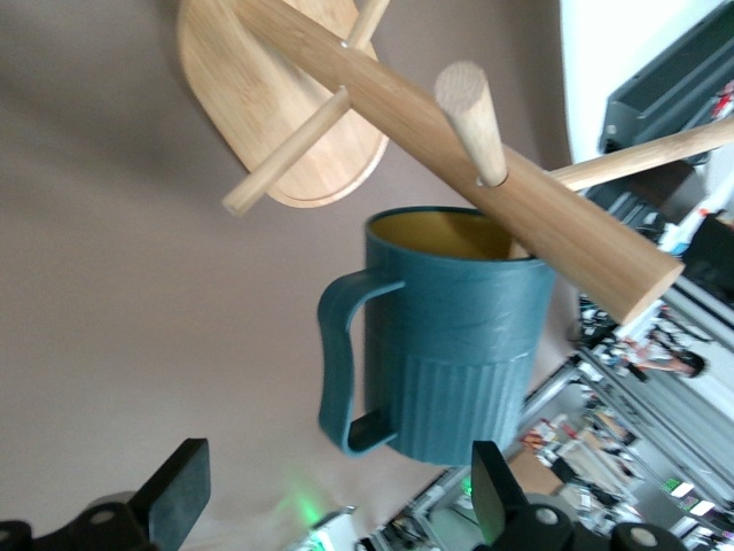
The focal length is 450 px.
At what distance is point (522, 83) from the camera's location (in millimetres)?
493

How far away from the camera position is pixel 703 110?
2.322 ft

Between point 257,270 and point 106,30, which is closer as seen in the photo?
point 106,30

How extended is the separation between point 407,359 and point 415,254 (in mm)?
47

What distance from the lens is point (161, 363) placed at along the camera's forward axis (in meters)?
0.454

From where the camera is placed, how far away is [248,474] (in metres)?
0.757

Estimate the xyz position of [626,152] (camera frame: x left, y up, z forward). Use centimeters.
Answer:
(-13.6, 6.8, 23.3)

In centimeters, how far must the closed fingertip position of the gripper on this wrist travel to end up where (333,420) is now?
2.0

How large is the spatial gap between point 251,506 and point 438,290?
2.846 feet

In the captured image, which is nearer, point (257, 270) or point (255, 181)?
point (255, 181)

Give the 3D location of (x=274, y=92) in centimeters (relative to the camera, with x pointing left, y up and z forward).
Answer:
(7.0, 13.7, 32.2)

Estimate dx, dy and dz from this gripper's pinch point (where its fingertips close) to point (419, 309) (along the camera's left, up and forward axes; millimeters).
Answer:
(-29, 51, 10)

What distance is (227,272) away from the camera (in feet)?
1.394

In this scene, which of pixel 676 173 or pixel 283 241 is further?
pixel 676 173

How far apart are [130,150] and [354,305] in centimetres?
22.8

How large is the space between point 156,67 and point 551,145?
0.519 metres

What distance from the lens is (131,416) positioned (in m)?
0.481

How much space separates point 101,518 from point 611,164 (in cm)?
25.3

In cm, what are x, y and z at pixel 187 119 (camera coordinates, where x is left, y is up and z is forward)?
(12.8, 11.2, 30.9)

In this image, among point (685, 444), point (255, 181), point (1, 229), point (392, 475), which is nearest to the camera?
point (255, 181)

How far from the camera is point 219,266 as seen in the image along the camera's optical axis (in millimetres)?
414

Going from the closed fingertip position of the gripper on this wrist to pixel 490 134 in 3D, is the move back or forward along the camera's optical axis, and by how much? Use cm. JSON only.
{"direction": "back", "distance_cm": 3.2}

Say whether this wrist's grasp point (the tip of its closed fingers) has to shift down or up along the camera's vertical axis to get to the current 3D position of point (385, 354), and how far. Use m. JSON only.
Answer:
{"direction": "up", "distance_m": 0.030}

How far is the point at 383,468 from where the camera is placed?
1.267m

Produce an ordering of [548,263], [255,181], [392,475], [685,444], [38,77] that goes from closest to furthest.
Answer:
[548,263] → [255,181] → [38,77] → [392,475] → [685,444]

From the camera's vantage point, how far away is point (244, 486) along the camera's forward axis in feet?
2.574

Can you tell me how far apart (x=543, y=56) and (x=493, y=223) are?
1.270ft
